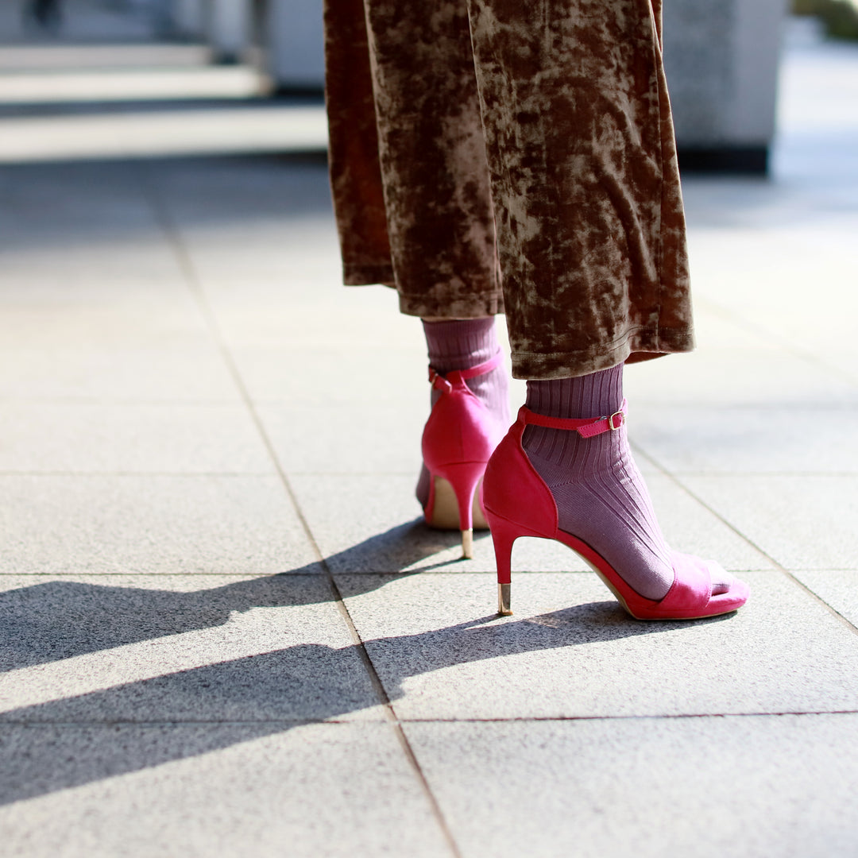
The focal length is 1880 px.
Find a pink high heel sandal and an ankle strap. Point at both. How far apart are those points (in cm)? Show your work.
Pink high heel sandal: pixel (539, 520), depth ≈ 151.9 cm
Ankle strap: pixel (576, 423), depth ≈ 151.4 cm
Gap across the image ≈ 8.3 cm
Depth gap = 151.9 − 151.4 = 0.5 cm
Total distance = √(gap across the image² + depth gap²) = √(8.3² + 0.5²) = 8.3 cm
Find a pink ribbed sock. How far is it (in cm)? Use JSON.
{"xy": [600, 481], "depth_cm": 152.5}
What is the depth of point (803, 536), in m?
1.770
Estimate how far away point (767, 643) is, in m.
1.509
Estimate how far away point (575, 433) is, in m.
1.522
